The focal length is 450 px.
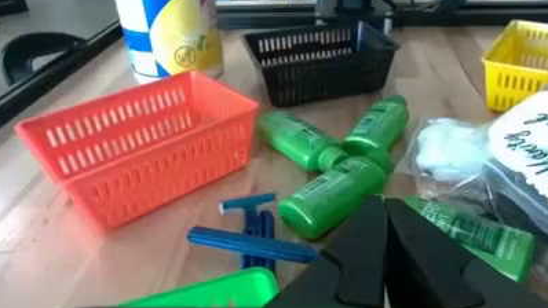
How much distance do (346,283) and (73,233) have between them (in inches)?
12.66

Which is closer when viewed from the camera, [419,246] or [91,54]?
[419,246]

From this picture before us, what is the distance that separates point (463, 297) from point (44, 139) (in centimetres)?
38.5

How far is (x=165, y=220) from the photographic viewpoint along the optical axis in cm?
34.6

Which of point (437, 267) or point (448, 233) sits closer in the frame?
point (437, 267)

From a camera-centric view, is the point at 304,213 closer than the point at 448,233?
No

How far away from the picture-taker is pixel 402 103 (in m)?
0.413

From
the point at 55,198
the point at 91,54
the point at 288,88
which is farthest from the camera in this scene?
the point at 91,54

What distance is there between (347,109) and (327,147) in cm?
11.7

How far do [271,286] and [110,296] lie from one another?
130 mm

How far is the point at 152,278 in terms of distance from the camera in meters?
0.299

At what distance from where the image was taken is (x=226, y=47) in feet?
2.209

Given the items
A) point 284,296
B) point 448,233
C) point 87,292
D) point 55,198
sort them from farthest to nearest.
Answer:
1. point 55,198
2. point 87,292
3. point 448,233
4. point 284,296

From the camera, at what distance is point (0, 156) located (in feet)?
1.484

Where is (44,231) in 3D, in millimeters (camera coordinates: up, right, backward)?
(-56, -163, -351)

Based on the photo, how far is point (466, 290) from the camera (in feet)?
0.198

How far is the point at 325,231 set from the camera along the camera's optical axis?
311mm

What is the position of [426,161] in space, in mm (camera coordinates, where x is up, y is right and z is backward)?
(-6, 125, -353)

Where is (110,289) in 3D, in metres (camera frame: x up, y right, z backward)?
(-0.084, -0.100, -0.296)

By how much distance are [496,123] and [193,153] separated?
0.764ft

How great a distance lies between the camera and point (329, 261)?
0.239 feet

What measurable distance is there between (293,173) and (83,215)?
158mm

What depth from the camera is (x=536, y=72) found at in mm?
379
